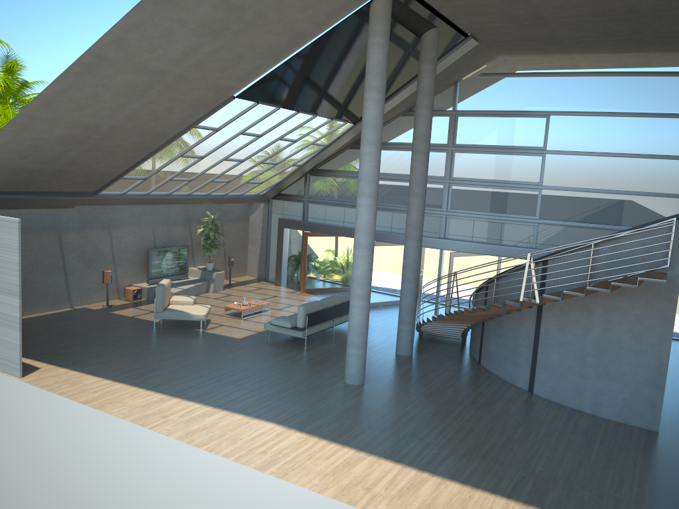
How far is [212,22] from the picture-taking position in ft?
29.5

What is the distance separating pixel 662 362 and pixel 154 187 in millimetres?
11910

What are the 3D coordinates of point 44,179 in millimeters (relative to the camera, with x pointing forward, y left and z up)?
(12214, 6136, 1563)

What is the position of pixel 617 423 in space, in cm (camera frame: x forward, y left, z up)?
(987, -467, -284)

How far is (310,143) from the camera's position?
53.2 feet

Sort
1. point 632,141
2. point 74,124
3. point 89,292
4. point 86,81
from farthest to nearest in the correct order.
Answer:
point 89,292 → point 632,141 → point 74,124 → point 86,81

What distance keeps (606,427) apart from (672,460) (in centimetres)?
118

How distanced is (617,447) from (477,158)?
8.76m

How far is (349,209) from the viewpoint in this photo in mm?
18052

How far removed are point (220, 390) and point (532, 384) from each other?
5749mm

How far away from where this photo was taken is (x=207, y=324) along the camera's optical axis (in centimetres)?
1441

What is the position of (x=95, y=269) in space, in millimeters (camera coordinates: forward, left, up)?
(15637, 6498, -397)

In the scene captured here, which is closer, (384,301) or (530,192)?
(530,192)

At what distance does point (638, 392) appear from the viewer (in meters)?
9.72

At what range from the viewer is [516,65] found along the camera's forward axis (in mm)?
16193

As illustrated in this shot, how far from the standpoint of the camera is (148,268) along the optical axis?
16741 mm

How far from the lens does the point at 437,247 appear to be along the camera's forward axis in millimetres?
16226

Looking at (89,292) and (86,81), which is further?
(89,292)

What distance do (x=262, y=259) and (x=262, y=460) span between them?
13.3m

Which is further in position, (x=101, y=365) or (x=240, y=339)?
(x=240, y=339)

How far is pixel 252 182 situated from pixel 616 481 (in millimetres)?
12754

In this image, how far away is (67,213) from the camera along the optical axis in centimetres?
1474

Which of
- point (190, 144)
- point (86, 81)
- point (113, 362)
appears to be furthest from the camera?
point (190, 144)
